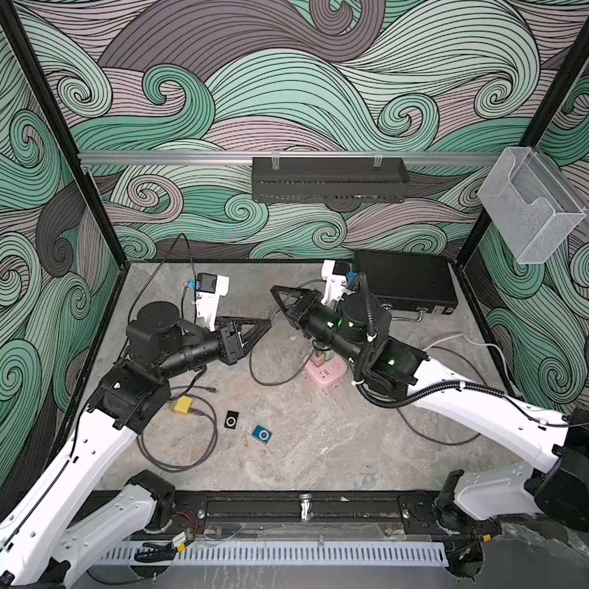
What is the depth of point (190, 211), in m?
1.139
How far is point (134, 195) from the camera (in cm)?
108.7
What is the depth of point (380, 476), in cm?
80.0
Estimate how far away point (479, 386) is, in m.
0.481
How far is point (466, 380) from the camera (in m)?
0.492
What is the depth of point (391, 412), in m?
0.893
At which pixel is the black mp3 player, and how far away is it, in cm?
(231, 420), 87.3 cm
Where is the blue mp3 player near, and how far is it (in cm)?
(261, 434), 85.2 cm
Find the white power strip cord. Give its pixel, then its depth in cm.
(510, 382), 98.2 cm
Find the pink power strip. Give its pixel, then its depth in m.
(326, 375), 0.931 m
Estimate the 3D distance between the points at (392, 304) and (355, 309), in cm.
61.7
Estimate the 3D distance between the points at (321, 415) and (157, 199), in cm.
78.8
